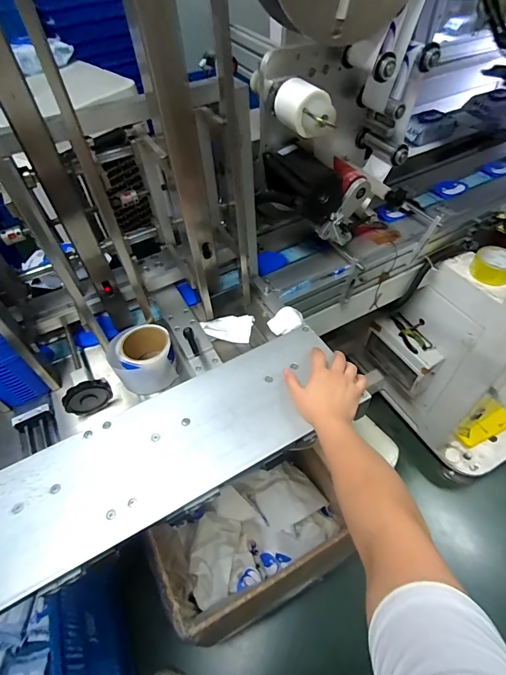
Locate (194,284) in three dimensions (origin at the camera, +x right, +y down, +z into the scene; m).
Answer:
(-0.108, -0.097, 0.680)

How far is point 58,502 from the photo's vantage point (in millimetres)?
510

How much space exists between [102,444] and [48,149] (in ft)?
1.400

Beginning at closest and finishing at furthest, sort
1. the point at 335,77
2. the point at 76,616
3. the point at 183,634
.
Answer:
the point at 335,77 < the point at 183,634 < the point at 76,616

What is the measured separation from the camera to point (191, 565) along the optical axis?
1065 mm

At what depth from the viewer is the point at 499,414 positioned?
4.489 ft

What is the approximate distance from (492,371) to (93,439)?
0.991m

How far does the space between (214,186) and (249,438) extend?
1.575ft

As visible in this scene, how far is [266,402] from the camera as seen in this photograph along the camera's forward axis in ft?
1.922

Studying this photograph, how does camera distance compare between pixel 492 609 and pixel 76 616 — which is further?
pixel 492 609

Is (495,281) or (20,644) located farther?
(20,644)

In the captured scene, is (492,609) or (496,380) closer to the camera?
(496,380)

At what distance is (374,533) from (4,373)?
0.588 meters

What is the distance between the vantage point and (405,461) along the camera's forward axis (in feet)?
4.857

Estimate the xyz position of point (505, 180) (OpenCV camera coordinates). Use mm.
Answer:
(703, -439, 1032)

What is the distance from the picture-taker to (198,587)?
1.052 m

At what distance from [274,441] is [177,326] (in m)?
0.289

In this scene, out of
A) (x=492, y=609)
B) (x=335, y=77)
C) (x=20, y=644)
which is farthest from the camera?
(x=492, y=609)

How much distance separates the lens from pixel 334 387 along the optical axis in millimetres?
554

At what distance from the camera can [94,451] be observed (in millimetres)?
553

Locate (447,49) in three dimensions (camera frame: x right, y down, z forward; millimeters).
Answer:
(843, -1250, 1604)

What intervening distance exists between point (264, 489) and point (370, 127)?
105.0 centimetres

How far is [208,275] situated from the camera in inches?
30.39
